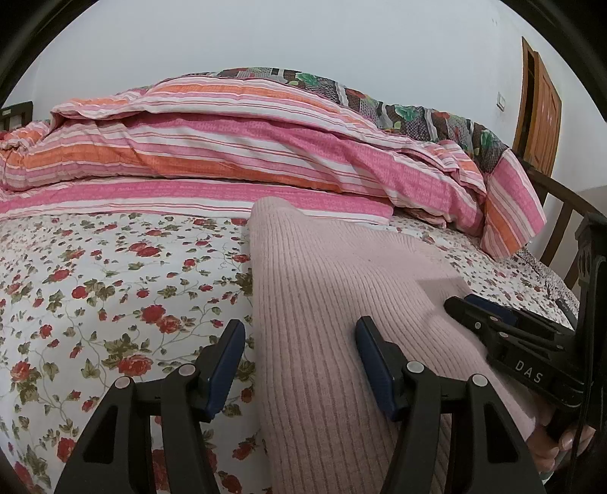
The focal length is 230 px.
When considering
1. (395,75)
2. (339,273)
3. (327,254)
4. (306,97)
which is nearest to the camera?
(339,273)

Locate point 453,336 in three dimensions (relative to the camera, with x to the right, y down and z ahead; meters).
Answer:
(0.093, 0.043, 0.114)

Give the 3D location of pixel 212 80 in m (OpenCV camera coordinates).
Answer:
(-0.166, -0.348, 0.318)

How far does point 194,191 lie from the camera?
0.323 m

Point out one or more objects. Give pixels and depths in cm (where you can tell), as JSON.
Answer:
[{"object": "door", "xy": [539, 110]}, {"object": "floral bedsheet", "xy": [114, 289], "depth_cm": 14.5}, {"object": "dark floral quilt", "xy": [417, 110], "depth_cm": 49.1}, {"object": "pale pink ribbed knit garment", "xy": [334, 304], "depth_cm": 13.0}, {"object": "wooden bed rail", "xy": [562, 213]}]

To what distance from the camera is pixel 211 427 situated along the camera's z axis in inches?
3.35

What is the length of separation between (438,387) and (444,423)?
0.027 meters

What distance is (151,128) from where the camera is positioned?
0.928 feet

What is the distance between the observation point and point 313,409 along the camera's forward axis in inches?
3.14

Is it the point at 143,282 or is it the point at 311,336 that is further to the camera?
the point at 143,282

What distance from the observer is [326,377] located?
0.092m

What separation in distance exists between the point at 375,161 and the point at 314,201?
14.3 centimetres

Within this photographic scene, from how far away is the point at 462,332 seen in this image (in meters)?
0.128

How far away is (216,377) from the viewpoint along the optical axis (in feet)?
0.235

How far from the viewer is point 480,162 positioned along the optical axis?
0.478 m

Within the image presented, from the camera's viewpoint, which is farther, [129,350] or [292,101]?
[292,101]

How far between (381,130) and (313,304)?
0.539m

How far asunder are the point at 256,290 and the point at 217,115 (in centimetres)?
32.1
